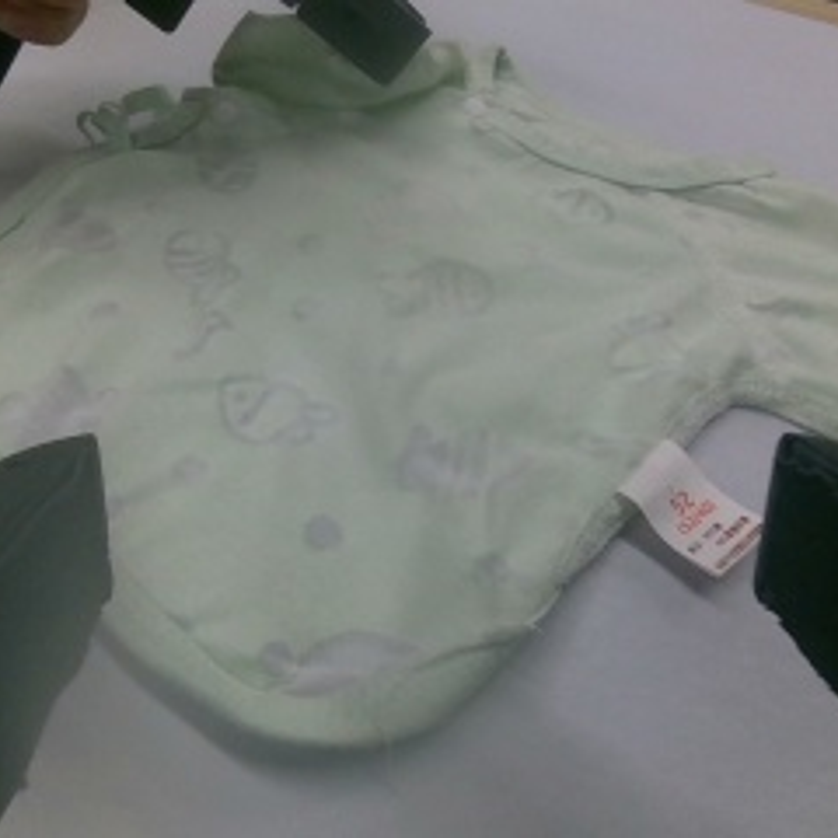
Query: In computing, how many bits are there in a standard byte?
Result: Eight bits
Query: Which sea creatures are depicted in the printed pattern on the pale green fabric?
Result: Fish
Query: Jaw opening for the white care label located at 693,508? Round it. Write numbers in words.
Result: Three centimetres
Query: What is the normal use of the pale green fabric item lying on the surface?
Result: It is normally worn as clothing by a baby.
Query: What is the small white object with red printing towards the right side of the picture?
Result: A clothing label
